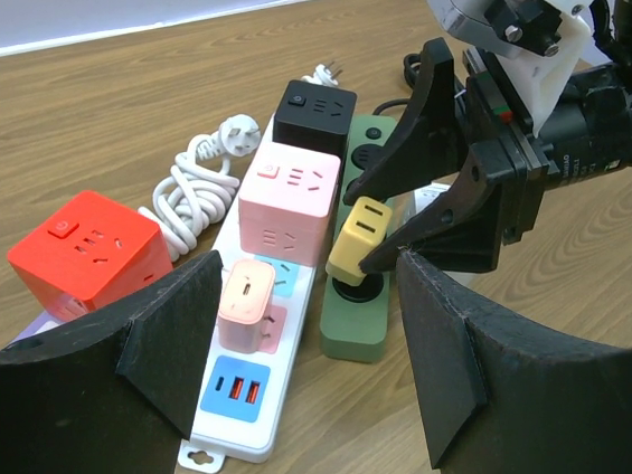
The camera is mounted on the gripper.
Query: After mirroring the image top-to-bottom, which would appear higher, the green strip seen at (354, 331) or the red cube seen at (90, 252)?
Result: The green strip.
Query: If you scanned the image starting at its right edge, which would you reach last, the green strip seen at (354, 331) or the red cube seen at (90, 252)?
Result: The red cube.
Query: A horizontal scan of the image sees the red cube seen at (90, 252) before the green strip seen at (354, 331). At which edge, left or right, does the scan finish?
Result: Right.
